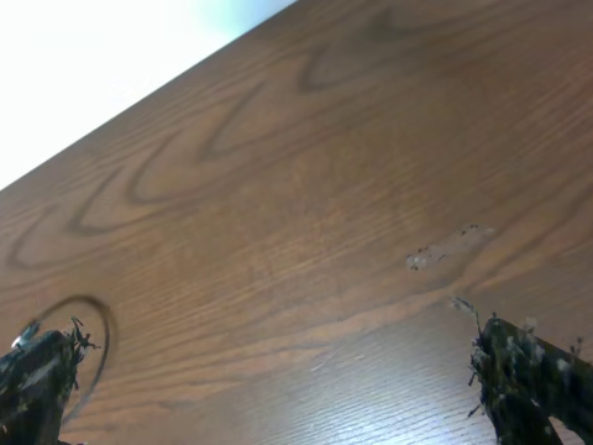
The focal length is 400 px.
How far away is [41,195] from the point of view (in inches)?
19.76

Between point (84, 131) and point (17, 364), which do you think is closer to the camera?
point (17, 364)

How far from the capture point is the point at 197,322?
1.427ft

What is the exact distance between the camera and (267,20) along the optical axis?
446 mm

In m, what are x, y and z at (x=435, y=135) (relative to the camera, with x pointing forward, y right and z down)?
(0.395, 0.132, -0.084)

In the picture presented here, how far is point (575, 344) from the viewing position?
1.158 feet

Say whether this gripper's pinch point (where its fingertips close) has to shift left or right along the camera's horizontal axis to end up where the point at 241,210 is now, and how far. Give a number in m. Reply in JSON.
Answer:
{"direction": "left", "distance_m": 0.052}

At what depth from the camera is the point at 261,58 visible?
44.4 cm

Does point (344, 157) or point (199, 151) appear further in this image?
point (199, 151)

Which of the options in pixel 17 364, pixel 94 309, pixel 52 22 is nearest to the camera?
pixel 17 364

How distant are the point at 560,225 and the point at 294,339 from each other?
0.26 meters

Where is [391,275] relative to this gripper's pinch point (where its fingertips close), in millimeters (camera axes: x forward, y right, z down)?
(298, 98, 16)

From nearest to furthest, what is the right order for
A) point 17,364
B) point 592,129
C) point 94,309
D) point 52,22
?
point 17,364
point 52,22
point 592,129
point 94,309

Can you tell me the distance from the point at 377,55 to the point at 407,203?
0.509ft

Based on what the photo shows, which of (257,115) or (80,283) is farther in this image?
(80,283)

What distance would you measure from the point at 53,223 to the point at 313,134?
35.1 centimetres

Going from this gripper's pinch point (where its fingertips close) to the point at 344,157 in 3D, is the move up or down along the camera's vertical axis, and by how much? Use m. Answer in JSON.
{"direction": "up", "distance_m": 0.100}

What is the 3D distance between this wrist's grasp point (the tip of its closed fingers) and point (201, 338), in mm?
363

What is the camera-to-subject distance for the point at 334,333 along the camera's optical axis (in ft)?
1.31

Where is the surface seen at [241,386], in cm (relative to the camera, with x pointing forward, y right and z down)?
(41.7, -5.8, 17.1)

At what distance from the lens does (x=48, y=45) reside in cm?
34.6

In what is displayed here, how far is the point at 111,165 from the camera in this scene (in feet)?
1.57

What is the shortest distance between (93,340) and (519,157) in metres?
0.50

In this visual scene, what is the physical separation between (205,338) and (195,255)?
9.1cm

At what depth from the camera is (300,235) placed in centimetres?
41.6

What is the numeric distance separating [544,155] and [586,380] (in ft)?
1.18

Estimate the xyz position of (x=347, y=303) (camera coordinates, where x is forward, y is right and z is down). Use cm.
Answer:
(39.9, 5.0, 7.9)
